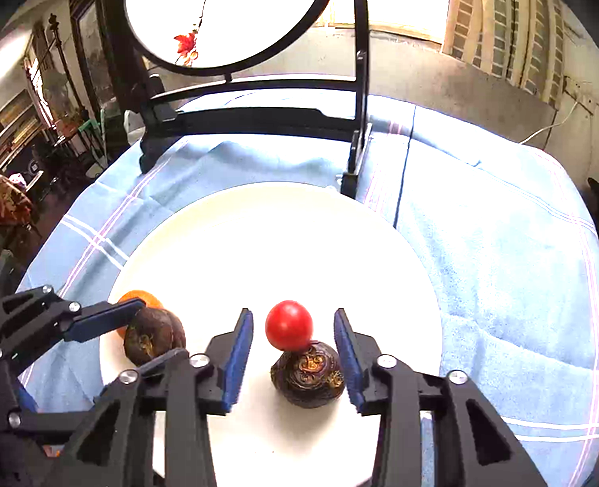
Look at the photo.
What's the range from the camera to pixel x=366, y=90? 21.6 cm
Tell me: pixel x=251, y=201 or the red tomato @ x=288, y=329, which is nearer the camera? The red tomato @ x=288, y=329
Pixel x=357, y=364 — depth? 7.6 cm
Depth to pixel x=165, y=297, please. 19.0 cm
